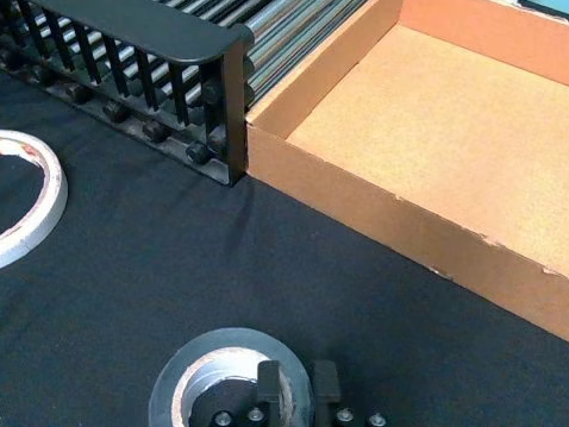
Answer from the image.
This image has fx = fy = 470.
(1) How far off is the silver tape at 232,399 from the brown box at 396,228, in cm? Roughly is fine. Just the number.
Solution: 11
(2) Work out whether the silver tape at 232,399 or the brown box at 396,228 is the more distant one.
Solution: brown box
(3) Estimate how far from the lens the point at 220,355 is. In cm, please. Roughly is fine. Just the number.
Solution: 19
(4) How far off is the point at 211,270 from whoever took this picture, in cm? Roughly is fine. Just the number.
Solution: 23
